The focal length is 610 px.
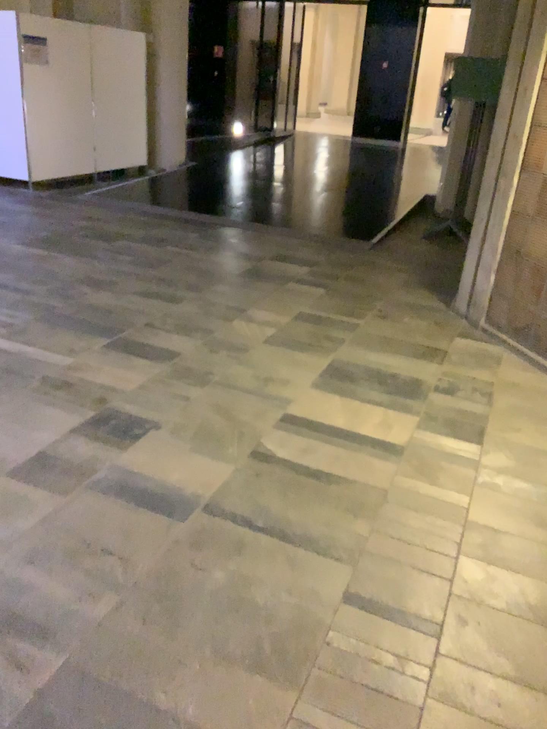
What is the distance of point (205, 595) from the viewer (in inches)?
74.1

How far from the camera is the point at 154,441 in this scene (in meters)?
2.64

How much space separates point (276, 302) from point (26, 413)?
2.10 metres

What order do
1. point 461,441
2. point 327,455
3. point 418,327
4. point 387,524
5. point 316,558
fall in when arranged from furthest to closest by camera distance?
point 418,327 > point 461,441 > point 327,455 > point 387,524 > point 316,558

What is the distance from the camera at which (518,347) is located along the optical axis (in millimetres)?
3846

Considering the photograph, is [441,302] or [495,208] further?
[441,302]

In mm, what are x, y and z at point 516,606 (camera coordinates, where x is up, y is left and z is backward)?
(-795, -773, -1943)

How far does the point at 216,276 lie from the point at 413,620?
347cm

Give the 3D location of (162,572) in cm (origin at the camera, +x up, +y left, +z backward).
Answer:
(-69, 35, -195)

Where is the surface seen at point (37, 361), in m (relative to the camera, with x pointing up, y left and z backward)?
(-0.03, 1.26, -3.27)

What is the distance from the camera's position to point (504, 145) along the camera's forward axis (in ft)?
12.5

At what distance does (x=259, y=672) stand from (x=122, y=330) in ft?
8.17

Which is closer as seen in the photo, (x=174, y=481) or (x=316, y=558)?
(x=316, y=558)

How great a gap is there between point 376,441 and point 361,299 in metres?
2.01

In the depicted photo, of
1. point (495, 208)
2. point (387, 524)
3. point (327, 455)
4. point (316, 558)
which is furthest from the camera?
point (495, 208)

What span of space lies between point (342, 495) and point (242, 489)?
1.29ft

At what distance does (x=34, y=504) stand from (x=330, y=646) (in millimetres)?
1162

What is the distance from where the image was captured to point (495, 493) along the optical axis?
8.18ft

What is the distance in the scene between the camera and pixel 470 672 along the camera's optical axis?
5.60 ft

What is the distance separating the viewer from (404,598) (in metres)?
1.93

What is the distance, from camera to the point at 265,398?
309 cm

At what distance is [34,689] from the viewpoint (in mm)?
1557
